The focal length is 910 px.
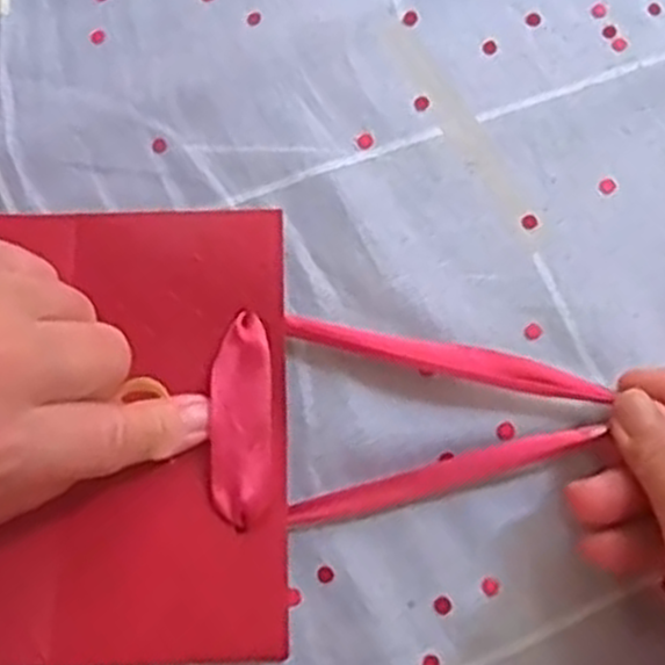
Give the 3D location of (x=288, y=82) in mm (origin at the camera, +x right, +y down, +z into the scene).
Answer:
(-16, -90, 316)

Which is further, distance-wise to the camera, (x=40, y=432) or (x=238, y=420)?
(x=238, y=420)

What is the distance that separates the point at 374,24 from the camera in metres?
0.32

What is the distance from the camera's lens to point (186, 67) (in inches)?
12.40

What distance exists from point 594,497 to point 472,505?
4.0cm

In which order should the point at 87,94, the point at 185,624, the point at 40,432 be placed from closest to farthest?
the point at 40,432
the point at 185,624
the point at 87,94

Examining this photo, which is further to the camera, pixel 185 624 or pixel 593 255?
pixel 593 255

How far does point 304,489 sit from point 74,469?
0.238ft

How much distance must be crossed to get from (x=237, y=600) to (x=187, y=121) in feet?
0.52

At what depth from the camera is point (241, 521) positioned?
283 millimetres

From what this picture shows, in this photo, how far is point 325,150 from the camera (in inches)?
12.34

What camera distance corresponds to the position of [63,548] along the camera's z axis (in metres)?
0.28

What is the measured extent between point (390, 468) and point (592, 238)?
106mm

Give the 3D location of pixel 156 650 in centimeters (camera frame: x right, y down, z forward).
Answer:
(-5.2, 9.2, 27.9)

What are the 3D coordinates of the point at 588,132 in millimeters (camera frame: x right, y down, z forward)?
(92, -72, 321)

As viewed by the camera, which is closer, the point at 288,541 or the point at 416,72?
the point at 288,541

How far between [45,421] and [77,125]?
0.11 metres

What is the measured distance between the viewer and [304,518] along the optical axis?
0.946 feet

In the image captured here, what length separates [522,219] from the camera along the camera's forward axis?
1.027 ft

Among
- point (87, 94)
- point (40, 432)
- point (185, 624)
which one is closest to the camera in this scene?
point (40, 432)

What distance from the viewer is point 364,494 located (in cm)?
28.8

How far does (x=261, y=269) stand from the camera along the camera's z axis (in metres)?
0.30
